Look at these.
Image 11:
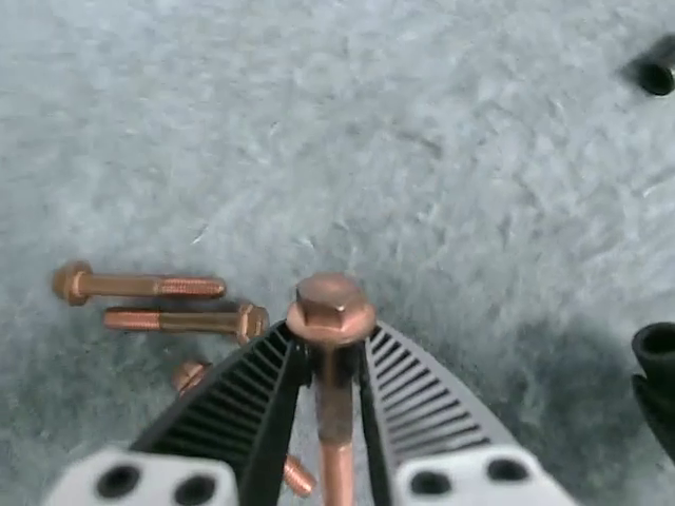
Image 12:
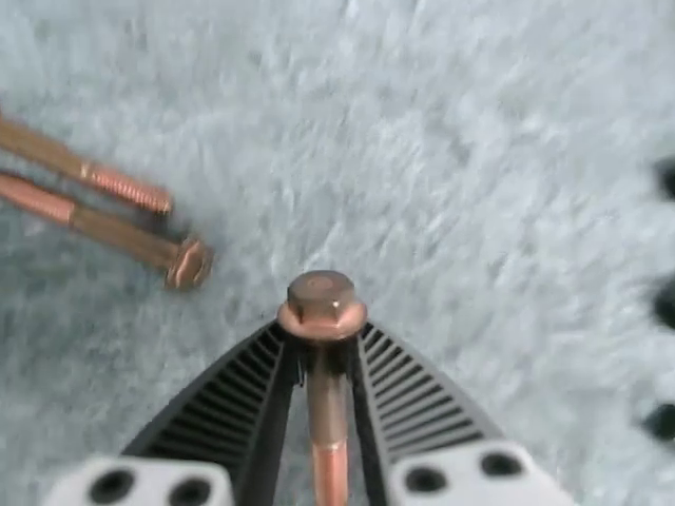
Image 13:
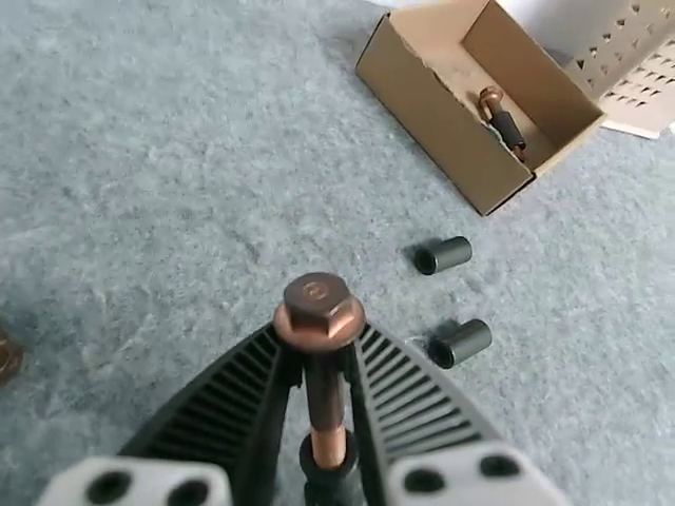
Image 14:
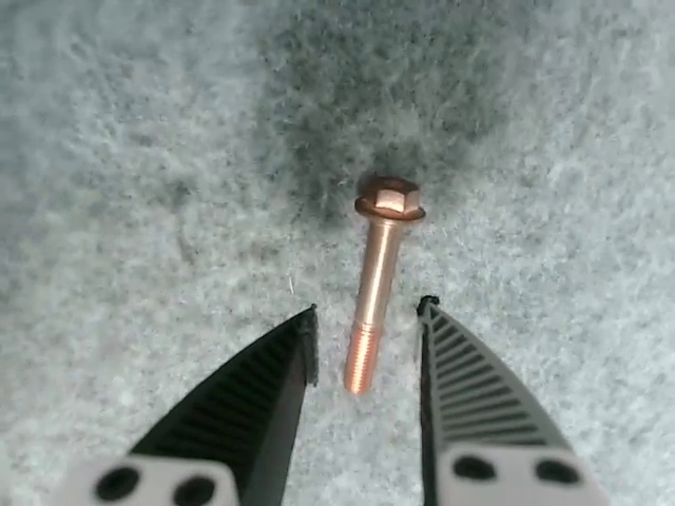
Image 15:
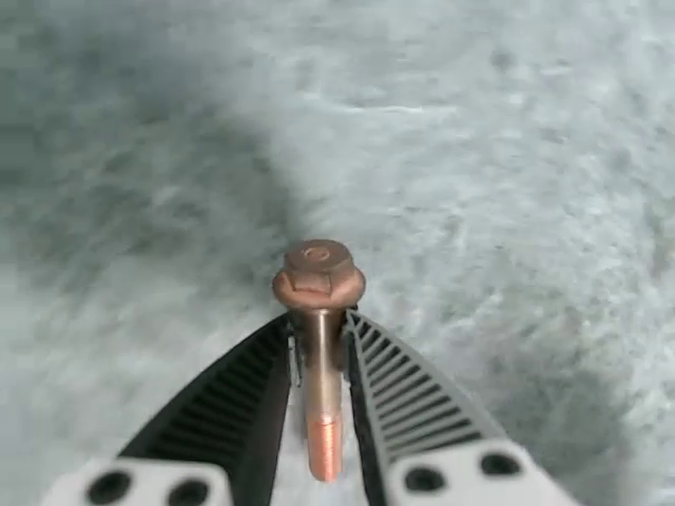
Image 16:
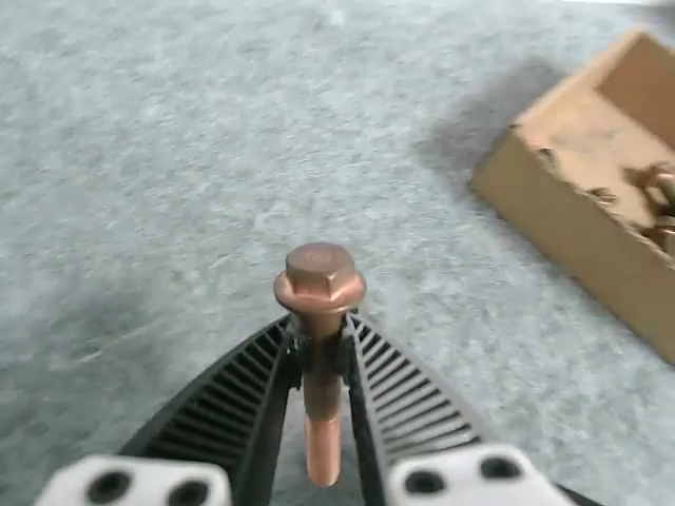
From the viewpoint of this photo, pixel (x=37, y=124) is 240 millimetres away.
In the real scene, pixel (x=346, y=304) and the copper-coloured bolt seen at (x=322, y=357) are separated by 18 millimetres, point to point.
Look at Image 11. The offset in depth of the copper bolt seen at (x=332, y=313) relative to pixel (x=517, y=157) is -113 millimetres.
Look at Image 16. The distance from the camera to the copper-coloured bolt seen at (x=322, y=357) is 115 millimetres.
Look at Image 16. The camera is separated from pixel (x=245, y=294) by 218 millimetres.
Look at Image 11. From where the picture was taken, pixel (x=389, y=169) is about 225 millimetres away.
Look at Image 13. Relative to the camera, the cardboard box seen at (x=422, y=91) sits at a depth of 330 millimetres.
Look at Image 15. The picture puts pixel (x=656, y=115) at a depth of 157 millimetres.
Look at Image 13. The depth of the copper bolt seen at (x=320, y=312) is 111 millimetres.
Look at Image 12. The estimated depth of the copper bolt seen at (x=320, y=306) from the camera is 113 millimetres.
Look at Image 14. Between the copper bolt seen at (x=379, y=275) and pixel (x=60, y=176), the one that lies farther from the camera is the copper bolt seen at (x=379, y=275).
